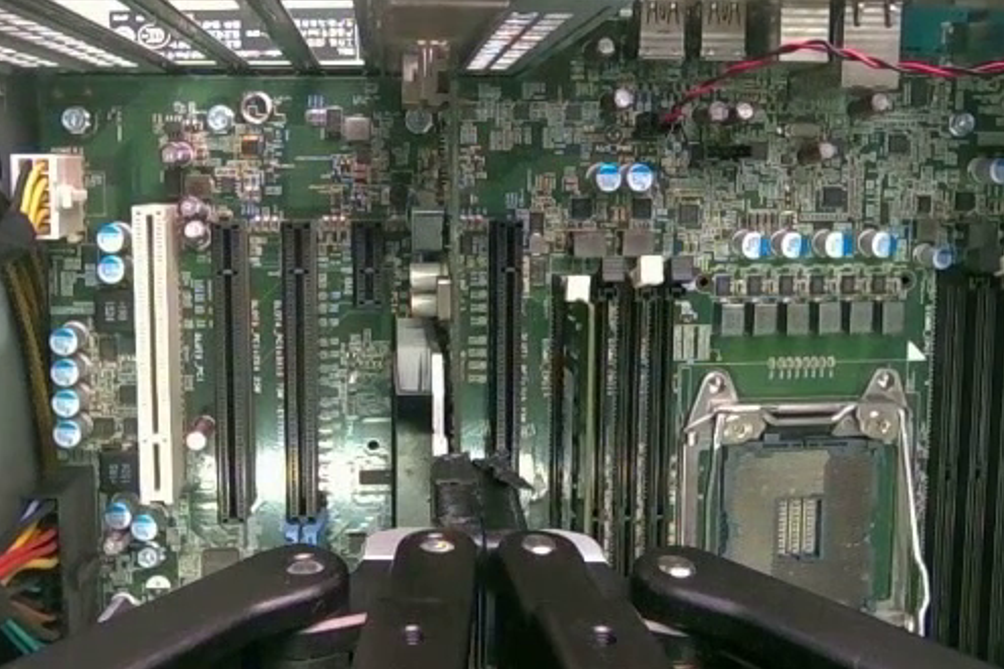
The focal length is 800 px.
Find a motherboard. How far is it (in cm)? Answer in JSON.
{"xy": [327, 284], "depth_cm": 24.0}
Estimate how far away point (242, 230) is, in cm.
23.5
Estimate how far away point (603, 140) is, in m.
0.242
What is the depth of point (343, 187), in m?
0.239
